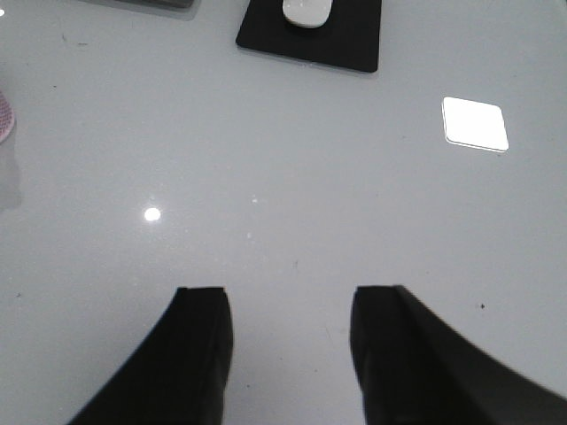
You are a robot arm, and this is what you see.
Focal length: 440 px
Comparing point x=316, y=351 and point x=424, y=105, the more distant object is point x=424, y=105.
From the viewpoint of this photo, point x=272, y=275 is 34.0 centimetres away.
Relative to the camera, point x=260, y=110 sits at a depth of 44.1 centimetres.
Comparing point x=404, y=39 and point x=508, y=297, the more distant object is point x=404, y=39.
By my estimate, point x=435, y=229 is 38.3 centimetres from the camera.
